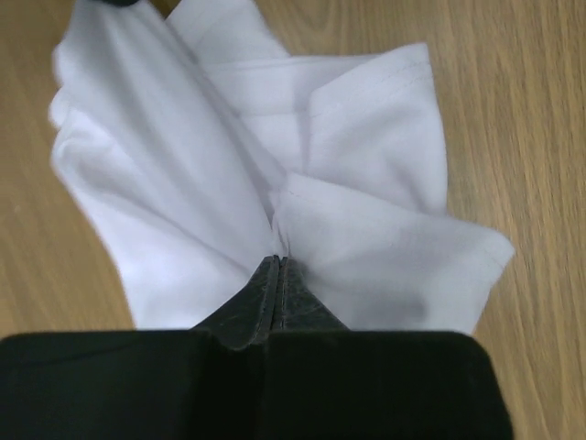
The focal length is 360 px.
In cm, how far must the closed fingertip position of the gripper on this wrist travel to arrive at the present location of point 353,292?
3.7

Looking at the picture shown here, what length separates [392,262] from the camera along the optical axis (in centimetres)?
16.2

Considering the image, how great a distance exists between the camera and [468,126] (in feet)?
0.56

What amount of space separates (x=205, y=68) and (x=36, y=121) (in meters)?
0.10

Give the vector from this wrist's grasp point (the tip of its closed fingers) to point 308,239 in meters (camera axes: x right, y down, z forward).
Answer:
(0.011, -0.010, 0.008)

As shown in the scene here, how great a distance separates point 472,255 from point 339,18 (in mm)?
126

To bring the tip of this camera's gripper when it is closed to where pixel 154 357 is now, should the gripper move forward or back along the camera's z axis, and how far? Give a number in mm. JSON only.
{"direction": "back", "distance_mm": 117}

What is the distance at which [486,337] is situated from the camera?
194 mm

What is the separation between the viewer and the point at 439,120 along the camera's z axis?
156mm

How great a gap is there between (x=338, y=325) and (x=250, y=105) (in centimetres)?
12.0

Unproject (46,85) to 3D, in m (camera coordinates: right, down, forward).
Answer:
(-0.131, -0.073, 0.186)

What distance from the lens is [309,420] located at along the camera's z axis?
0.03 m

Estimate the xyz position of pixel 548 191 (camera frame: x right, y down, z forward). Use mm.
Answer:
(123, -17, 173)

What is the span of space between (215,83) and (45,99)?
0.322ft

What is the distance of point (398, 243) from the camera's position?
0.16 metres

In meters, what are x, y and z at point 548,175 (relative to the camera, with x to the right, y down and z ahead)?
(0.122, -0.024, 0.171)

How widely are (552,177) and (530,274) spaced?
5.0cm

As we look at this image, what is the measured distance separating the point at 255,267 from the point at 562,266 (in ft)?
0.51

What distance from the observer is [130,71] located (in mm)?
159

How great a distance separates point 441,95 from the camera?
0.17m

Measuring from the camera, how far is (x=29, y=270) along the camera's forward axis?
0.21 metres

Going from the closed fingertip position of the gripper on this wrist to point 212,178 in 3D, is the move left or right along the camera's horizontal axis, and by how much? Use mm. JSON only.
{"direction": "left", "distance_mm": 32}
